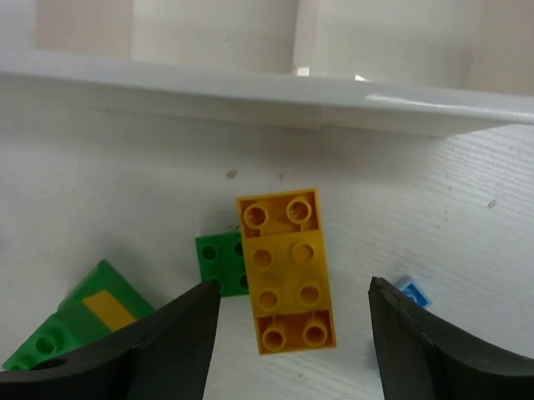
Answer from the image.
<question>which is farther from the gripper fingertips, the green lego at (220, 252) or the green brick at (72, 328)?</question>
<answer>the green brick</answer>
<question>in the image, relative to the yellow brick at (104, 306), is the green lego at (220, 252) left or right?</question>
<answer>right</answer>
